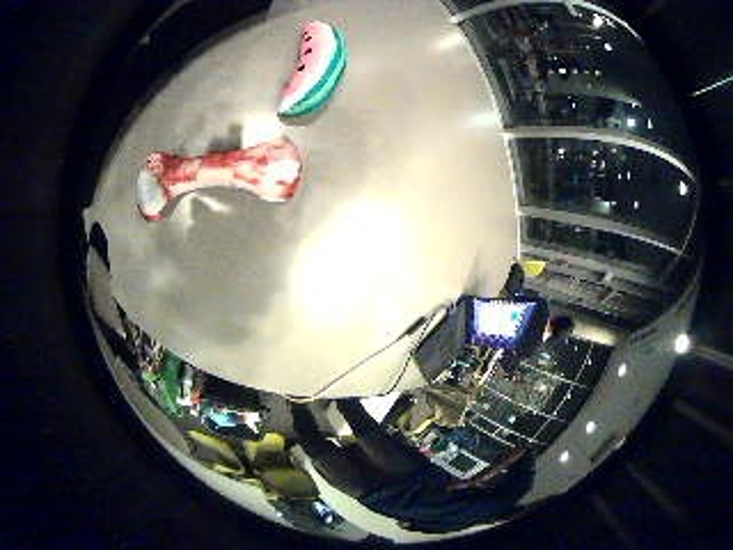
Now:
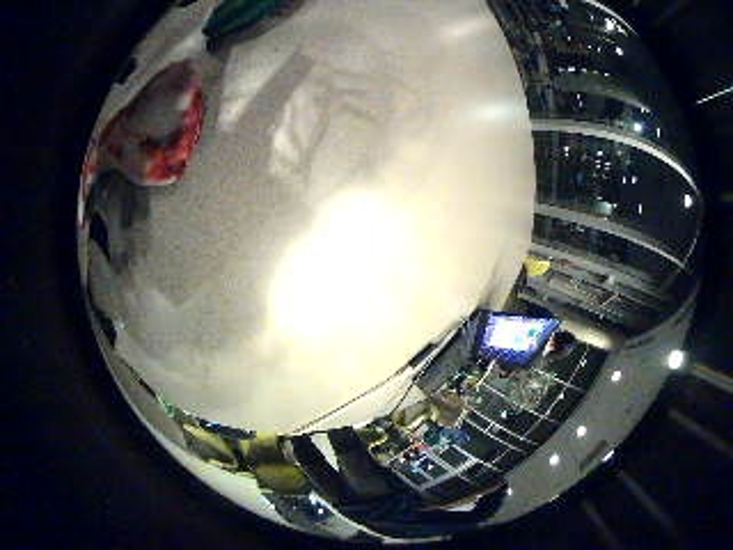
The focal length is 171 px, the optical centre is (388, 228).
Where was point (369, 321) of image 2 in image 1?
[376, 286]
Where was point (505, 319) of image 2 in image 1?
[489, 304]
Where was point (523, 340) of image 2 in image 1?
[508, 323]
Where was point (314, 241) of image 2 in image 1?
[349, 233]
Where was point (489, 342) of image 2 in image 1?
[478, 329]
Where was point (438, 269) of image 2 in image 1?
[421, 255]
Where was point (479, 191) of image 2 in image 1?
[451, 201]
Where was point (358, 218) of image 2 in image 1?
[370, 221]
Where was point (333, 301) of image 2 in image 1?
[356, 268]
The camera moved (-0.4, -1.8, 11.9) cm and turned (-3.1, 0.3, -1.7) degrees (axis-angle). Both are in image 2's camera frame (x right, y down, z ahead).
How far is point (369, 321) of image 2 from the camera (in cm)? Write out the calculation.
Same point in image 1: (376, 286)
Lens distortion: too large to triangulate
Estimated depth ≈ 17.0 cm
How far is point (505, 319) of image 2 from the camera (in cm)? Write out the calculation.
Same point in image 1: (489, 304)
Lens distortion: too large to triangulate
Estimated depth ≈ 36.3 cm
